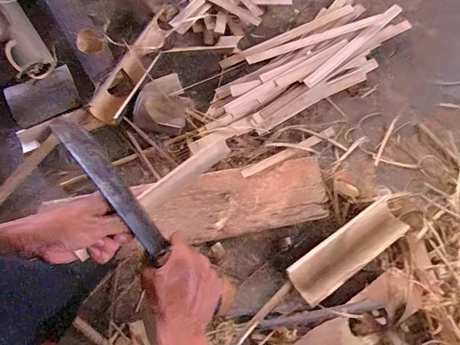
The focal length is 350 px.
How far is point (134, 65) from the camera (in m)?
0.70
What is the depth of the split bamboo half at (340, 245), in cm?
64.3
